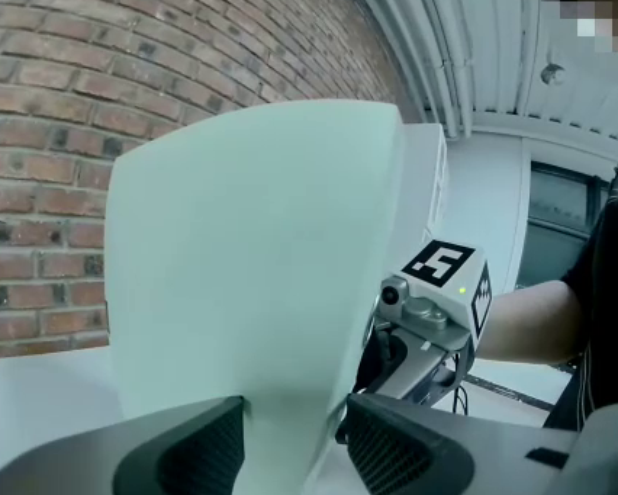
Depth reading at the box at (261,282)? 4 in
How far away does the spot at pixel (199,160) sit from the point where this was shot? 5 in
Which one is closer to the lens, the spot at pixel (303,222) or the spot at pixel (433,444), in this image? the spot at pixel (433,444)
